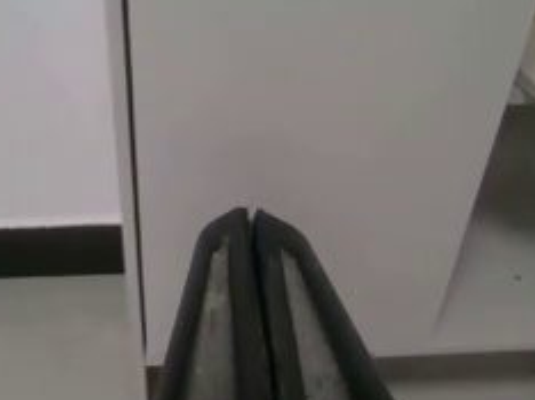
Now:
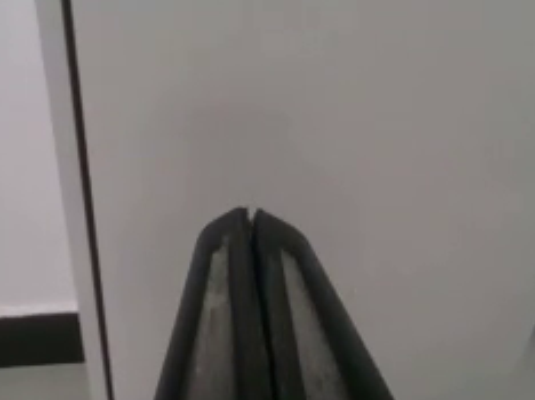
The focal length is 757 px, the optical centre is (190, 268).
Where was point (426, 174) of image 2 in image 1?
[388, 39]
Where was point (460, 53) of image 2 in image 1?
out of view
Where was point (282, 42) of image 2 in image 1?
out of view
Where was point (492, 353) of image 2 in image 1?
[449, 208]
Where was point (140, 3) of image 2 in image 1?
out of view
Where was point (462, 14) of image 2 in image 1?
out of view
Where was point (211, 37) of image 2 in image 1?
out of view
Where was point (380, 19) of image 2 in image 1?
out of view
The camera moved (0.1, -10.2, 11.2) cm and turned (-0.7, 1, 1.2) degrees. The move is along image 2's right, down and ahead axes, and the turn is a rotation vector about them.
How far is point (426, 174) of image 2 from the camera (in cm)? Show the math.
Same point in image 1: (388, 39)
Lens distortion: small
With the camera's turn undone = (388, 39) rotated by (0.7, -1, -1.2) degrees = (370, 26)
Parallax in y = 26 - 174 = -148 px
Pixels from centre = 26 - 268 = -242 px
Depth = (focal length * move down - pixels from centre * move ahead) / parallax = (757 * (-10.2) - (-242) * 11.2) / (-148) = (-7721.4 - (-2710.4)) / (-148) = -5011 / (-148) = 33.9 cm
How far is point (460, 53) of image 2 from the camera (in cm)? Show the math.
Same point in image 1: out of view, so can't triangulate
Estimated depth: about 29.5 cm
